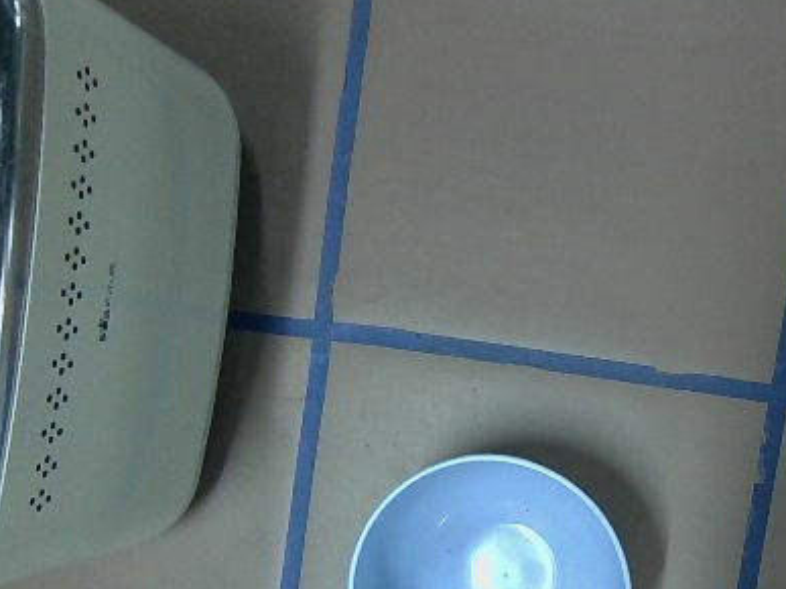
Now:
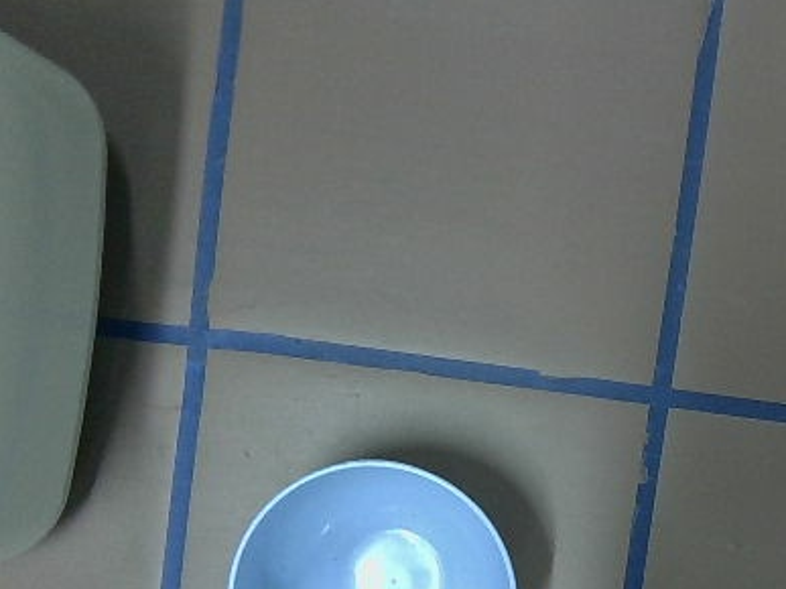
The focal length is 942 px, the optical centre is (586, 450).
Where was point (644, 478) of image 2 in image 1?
[761, 477]
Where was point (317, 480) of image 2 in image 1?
[435, 473]
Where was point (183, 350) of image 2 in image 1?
[308, 343]
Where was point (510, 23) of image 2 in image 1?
[634, 15]
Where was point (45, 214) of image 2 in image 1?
[184, 210]
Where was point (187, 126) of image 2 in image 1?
[316, 124]
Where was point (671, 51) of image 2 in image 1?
out of view
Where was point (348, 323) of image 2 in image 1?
[467, 318]
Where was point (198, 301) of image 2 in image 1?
[323, 295]
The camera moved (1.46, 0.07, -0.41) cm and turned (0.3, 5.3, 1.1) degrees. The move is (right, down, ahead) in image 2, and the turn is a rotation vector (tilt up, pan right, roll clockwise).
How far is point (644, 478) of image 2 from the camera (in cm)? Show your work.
Match in image 1: (761, 477)
Lens distortion: small
Without the rotation = (761, 477) rotated by (-0.3, -5.3, -1.1) degrees = (673, 479)
Shift in x = 673 - 644 = 29 px
Pixels from centre = 673 - 586 = 87 px
Depth = (focal length × move right - pixels from centre × move ahead) / shift = (942 × 1.46 - 87 × (-0.41)) / 29 = (1375.32 - (-35.67)) / 29 = 1410.99 / 29 = 48.7 cm
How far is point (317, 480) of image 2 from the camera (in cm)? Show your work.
Match in image 1: (435, 473)
Lens distortion: small
Without the rotation = (435, 473) rotated by (-0.3, -5.3, -1.1) degrees = (345, 482)
Shift in x = 345 - 317 = 28 px
Pixels from centre = 345 - 586 = -241 px
Depth = (focal length × move right - pixels from centre × move ahead) / shift = (942 × 1.46 - (-241) × (-0.41)) / 28 = (1375.32 - 98.81) / 28 = 1276.51 / 28 = 45.6 cm
